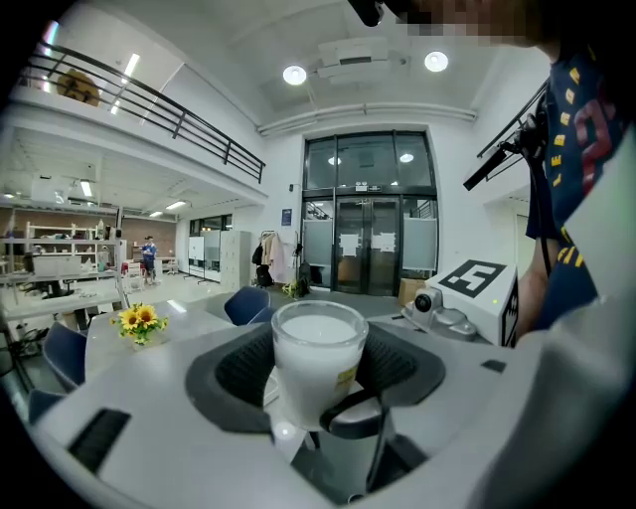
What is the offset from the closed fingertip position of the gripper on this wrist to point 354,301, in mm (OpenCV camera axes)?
(819, 1092, 3141)

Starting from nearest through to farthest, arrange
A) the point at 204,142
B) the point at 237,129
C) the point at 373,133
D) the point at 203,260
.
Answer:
1. the point at 204,142
2. the point at 237,129
3. the point at 373,133
4. the point at 203,260

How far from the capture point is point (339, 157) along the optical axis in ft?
12.82

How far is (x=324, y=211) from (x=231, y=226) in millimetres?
3545

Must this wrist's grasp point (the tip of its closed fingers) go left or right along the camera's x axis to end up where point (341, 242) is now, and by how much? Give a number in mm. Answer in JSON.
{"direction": "right", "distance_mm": 608}

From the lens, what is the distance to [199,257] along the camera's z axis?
187.69 inches

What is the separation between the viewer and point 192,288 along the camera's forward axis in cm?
379.8

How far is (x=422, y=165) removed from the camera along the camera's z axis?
10.651 ft

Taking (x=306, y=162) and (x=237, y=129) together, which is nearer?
(x=237, y=129)

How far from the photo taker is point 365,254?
369.0 centimetres

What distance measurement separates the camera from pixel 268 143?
13.644 ft

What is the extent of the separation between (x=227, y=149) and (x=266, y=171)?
1458 mm

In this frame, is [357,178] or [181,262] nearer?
[357,178]

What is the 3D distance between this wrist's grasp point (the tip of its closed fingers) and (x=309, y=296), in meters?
3.54

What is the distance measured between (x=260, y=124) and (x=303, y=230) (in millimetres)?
3657

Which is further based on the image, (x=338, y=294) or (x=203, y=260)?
(x=203, y=260)

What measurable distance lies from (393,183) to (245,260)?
4.63 metres

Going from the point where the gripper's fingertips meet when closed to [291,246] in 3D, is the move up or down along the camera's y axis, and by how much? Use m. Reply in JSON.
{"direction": "up", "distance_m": 0.186}

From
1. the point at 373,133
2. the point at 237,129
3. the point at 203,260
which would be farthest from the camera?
the point at 203,260

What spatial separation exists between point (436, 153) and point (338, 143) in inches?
107.73

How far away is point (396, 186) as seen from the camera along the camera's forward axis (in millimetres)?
3363

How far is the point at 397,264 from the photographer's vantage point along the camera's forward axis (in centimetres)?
344.4

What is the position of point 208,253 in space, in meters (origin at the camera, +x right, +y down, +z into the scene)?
(-4.393, 0.072, 5.257)

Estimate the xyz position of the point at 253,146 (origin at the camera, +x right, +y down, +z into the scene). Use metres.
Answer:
(-1.891, -3.109, 3.734)

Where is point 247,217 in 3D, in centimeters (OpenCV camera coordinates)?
(-217.1, -106.1, 437.4)

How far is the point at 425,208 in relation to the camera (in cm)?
325.8

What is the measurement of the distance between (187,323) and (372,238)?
3731mm
